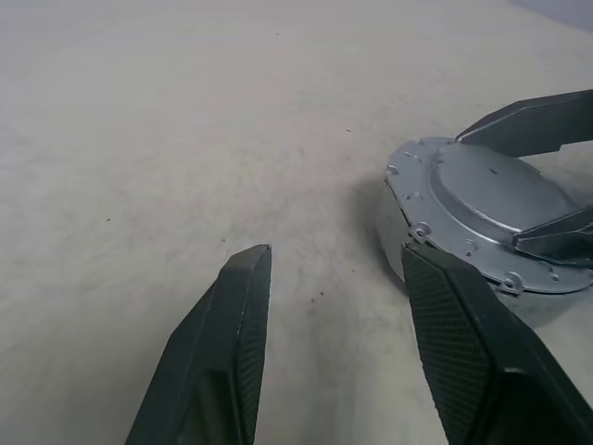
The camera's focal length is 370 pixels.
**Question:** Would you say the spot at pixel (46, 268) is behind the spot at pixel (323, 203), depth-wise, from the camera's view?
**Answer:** nope

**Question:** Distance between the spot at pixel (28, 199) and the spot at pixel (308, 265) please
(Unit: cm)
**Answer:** ~11.9 centimeters

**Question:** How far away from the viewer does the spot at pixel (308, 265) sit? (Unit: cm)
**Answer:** It's 14.7 centimeters away.

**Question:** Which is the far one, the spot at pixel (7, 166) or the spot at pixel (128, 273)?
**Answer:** It's the spot at pixel (7, 166).

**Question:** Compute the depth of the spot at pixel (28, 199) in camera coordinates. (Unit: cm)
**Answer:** Depth: 15.0 centimeters.

